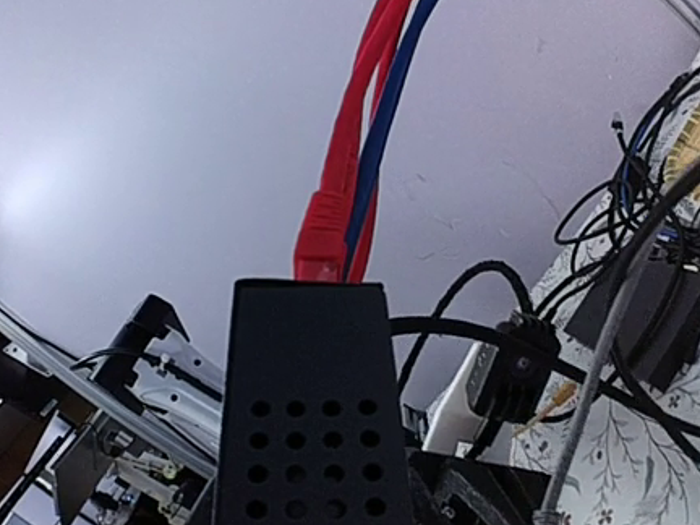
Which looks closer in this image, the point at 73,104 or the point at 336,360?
the point at 336,360

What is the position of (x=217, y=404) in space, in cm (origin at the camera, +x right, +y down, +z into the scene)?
(-9.7, 10.7, 39.7)

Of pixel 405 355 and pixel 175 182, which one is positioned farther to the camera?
pixel 405 355

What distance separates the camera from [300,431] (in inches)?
3.42

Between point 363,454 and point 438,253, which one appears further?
point 438,253

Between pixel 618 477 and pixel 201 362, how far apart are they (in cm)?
34.4

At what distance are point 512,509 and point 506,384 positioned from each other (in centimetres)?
6.6

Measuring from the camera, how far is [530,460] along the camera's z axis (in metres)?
0.500

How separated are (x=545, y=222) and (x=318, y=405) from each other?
728 millimetres

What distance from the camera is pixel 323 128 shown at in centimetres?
71.8

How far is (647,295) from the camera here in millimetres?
451

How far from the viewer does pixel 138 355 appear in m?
0.404

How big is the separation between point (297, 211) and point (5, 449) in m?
5.659

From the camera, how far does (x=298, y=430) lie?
8.7 centimetres

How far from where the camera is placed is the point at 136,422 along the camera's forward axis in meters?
0.847

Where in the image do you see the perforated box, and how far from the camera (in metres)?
(302, 460), 0.084 metres

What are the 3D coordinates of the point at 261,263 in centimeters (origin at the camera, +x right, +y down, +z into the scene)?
(-12.6, 0.2, 78.2)

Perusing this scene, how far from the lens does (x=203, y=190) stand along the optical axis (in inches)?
29.48
